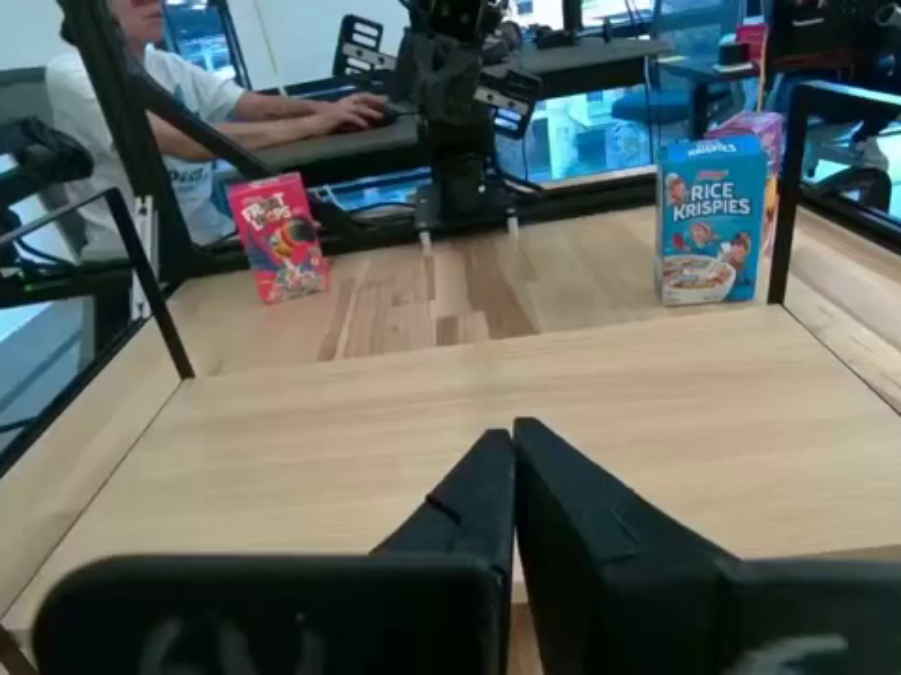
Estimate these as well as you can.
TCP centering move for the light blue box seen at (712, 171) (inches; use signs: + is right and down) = [+7.1, -0.6]
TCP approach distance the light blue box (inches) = 14.6
